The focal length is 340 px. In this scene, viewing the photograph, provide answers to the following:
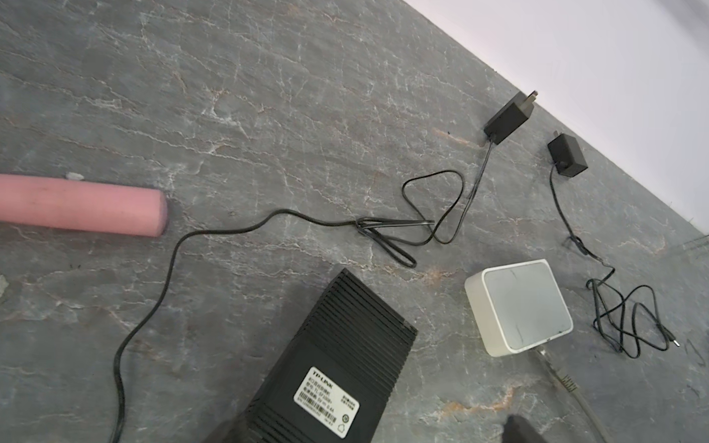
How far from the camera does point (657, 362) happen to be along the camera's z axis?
0.40 m

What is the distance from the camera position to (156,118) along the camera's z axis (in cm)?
24.2

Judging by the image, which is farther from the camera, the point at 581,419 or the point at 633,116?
the point at 633,116

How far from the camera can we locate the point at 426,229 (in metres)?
0.31

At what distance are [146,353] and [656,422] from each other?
19.48 inches

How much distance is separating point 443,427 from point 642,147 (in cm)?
62.6

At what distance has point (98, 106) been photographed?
0.23 meters

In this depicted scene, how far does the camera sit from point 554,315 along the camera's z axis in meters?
0.31

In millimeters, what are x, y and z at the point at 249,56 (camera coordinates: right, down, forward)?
(-90, -131, 306)

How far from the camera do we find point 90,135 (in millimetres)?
218

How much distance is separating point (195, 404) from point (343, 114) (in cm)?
25.0

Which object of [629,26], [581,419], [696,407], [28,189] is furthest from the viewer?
[629,26]

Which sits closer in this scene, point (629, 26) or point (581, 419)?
point (581, 419)

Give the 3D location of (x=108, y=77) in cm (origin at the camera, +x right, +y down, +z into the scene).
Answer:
(-16.4, -8.9, 24.0)

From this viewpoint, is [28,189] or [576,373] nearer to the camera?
[28,189]

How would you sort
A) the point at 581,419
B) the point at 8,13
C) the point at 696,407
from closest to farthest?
the point at 8,13
the point at 581,419
the point at 696,407

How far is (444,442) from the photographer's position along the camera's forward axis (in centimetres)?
23.1

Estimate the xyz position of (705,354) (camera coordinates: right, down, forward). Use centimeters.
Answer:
(50.9, 18.1, 46.1)

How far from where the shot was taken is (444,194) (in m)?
0.35

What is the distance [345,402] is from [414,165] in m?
0.22

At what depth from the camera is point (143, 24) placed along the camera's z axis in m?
0.27

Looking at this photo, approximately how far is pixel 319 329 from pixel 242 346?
4.8cm

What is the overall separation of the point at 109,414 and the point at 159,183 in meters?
0.12
